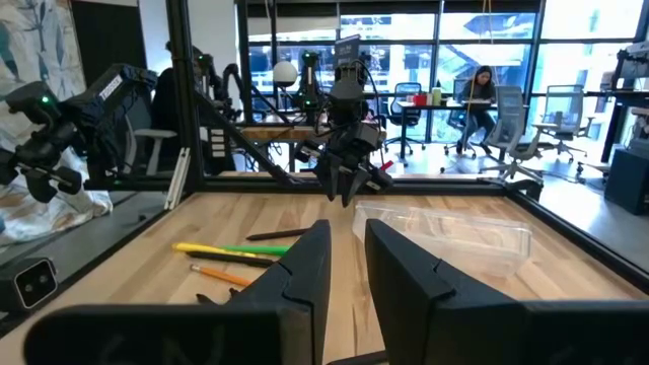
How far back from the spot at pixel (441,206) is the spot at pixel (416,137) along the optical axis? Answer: 11.1 ft
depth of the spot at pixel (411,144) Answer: 13.5 ft
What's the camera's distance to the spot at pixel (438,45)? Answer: 13.2 ft
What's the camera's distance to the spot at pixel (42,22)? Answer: 8.6 ft
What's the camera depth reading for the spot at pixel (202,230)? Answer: 1.9 ft
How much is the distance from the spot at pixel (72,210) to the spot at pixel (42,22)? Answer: 5.2 ft
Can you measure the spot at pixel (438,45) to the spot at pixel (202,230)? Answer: 13.8 ft
